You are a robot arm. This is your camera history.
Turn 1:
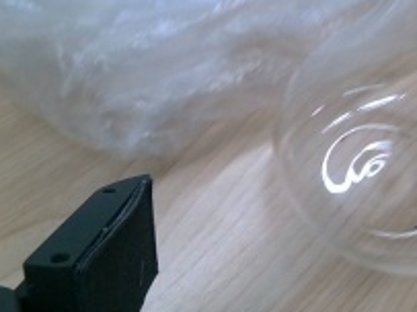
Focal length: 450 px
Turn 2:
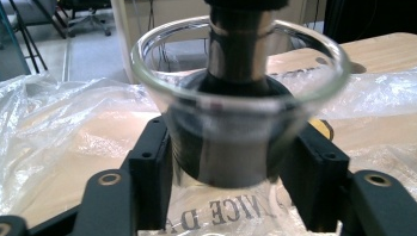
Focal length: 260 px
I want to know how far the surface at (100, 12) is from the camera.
3211mm.
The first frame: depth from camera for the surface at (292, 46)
Estimated at 171mm.
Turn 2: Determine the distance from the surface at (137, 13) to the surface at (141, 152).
Estimated: 1546mm.
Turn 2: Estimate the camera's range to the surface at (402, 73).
Close to 193mm.
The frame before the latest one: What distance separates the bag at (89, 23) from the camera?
Depth: 146mm.
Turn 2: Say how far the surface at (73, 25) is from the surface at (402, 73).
Just about 3275mm.
